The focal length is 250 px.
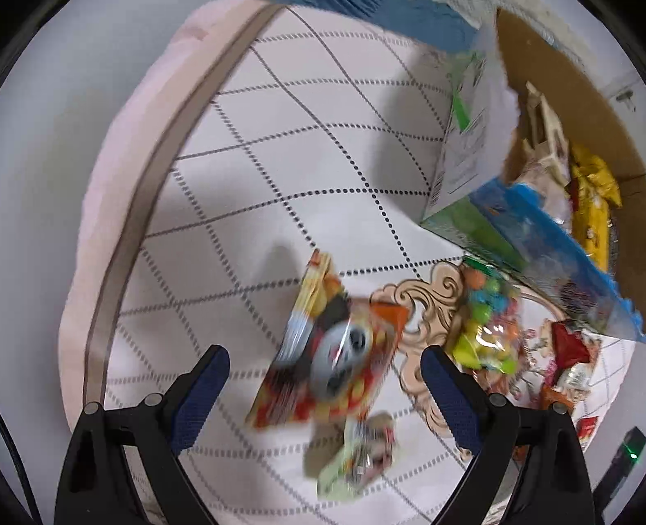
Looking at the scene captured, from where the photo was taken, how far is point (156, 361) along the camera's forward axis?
16.1 cm

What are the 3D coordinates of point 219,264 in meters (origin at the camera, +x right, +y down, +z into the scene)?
(-0.075, 0.001, 0.173)

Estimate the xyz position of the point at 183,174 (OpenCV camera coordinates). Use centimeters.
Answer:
(-11.2, -7.1, 17.2)

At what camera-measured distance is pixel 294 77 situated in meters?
0.179

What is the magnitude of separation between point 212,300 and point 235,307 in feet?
0.066

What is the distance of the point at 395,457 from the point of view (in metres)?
0.141

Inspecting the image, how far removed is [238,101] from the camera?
0.176 m

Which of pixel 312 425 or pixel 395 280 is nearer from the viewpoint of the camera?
pixel 312 425

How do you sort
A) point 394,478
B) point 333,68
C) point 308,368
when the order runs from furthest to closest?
point 333,68, point 394,478, point 308,368

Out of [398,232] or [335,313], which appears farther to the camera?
[398,232]

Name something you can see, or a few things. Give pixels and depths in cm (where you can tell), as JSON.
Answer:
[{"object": "blue printed wall", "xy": [546, 251]}, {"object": "small pale green packet", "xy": [358, 459], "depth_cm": 12.5}, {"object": "panda-print snack packet", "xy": [343, 348], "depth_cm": 10.3}]

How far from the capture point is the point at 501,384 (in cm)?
17.5

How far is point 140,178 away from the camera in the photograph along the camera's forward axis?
6.25 inches

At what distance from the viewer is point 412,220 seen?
0.190 meters

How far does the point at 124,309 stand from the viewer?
0.159 metres

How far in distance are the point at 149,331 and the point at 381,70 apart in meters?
0.307

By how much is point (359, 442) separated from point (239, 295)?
129 millimetres

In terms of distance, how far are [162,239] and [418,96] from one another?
0.260m
